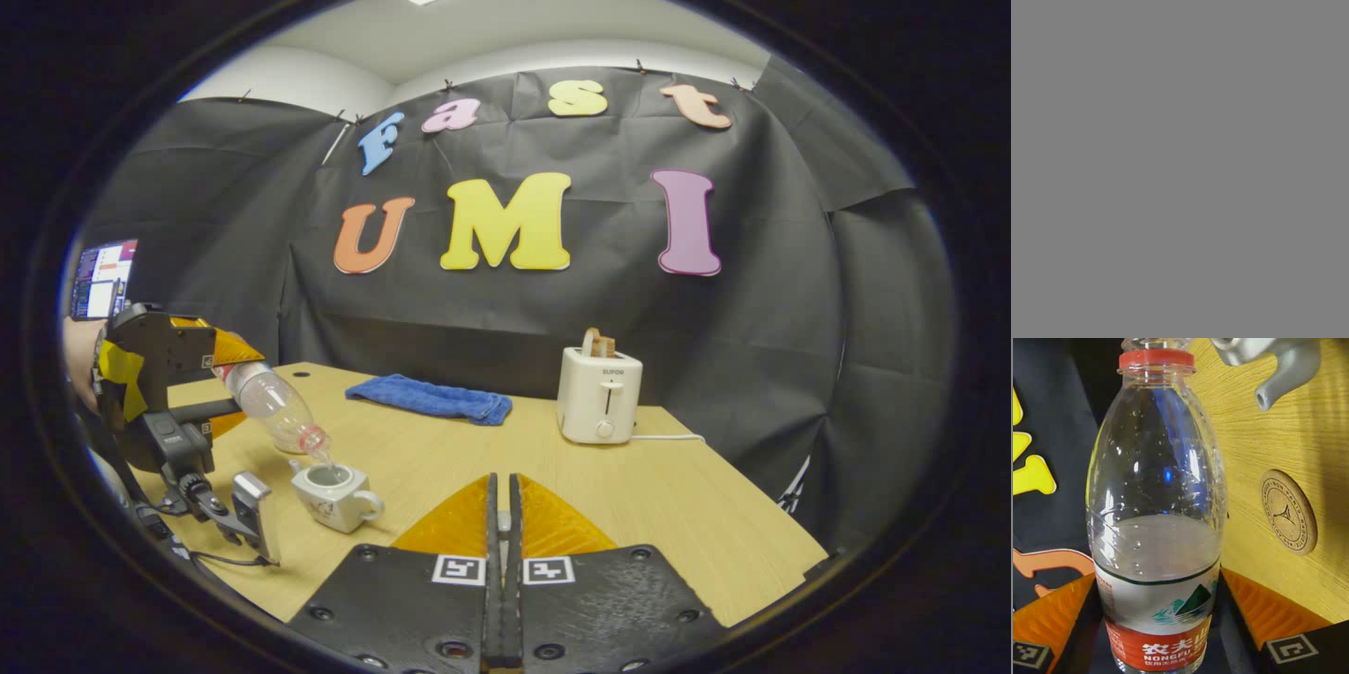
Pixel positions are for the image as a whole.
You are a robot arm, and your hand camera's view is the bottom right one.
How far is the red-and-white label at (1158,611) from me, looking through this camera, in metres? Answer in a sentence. The red-and-white label at (1158,611) lies at roughly 0.105 metres from the camera.
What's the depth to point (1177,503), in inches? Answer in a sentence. The depth of point (1177,503) is 3.8 inches.
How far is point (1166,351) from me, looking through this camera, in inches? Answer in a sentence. Point (1166,351) sits 3.5 inches from the camera.
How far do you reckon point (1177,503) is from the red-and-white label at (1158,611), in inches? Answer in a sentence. The actual distance between point (1177,503) and the red-and-white label at (1158,611) is close to 2.0 inches.
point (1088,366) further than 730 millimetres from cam no
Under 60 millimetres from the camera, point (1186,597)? no
